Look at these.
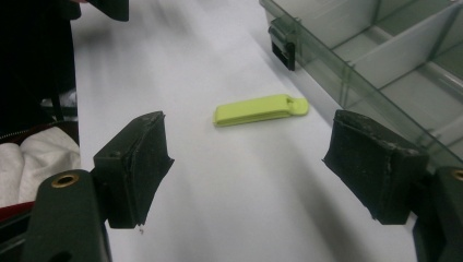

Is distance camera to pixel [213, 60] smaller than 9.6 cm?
No.
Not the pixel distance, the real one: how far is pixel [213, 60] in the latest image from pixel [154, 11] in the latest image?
13.7 cm.
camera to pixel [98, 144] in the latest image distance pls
20.7 cm.
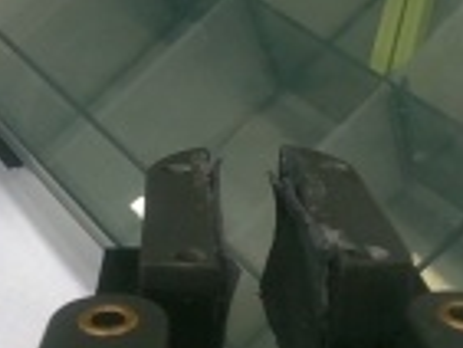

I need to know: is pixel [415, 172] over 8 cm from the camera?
Yes.
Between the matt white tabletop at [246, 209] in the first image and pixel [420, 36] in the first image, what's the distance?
13.4 cm.
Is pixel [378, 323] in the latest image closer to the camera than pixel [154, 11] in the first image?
Yes.
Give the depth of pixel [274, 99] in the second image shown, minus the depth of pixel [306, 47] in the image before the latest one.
5.8 cm.
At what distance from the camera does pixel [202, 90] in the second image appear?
18.6 cm.
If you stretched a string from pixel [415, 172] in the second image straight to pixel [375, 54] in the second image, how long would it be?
3.2 cm.
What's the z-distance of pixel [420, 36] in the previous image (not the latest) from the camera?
12.5 cm.
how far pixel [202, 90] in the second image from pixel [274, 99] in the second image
2.9 cm.
